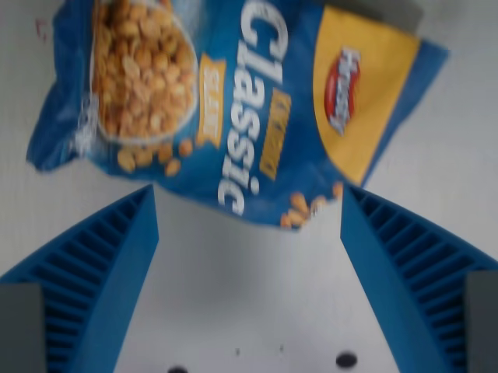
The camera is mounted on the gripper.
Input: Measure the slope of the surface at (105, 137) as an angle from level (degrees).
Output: approximately 85 degrees
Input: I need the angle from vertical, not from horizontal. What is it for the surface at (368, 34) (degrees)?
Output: approximately 76 degrees
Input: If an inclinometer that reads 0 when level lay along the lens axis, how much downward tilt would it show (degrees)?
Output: approximately 68 degrees
